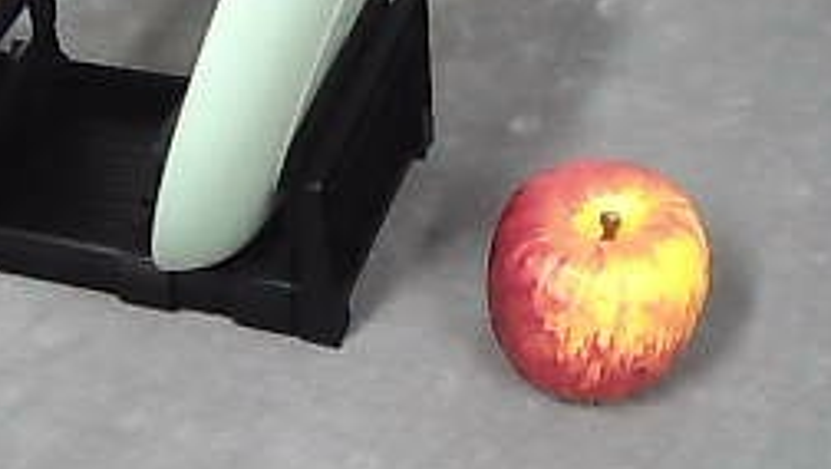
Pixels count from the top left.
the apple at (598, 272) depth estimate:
46.0 centimetres.
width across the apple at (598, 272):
6.7 centimetres.
